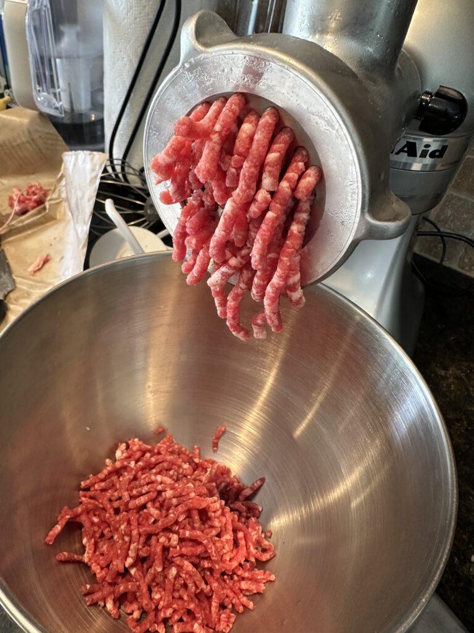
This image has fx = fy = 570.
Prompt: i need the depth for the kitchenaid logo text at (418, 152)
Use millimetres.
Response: 308mm

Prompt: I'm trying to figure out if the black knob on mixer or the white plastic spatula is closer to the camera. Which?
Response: the black knob on mixer

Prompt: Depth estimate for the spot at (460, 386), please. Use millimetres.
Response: 435mm

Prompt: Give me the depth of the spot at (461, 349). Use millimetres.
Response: 462mm

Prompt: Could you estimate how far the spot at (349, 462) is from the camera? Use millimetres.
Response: 331mm

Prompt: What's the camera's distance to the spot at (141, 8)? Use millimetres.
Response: 474mm

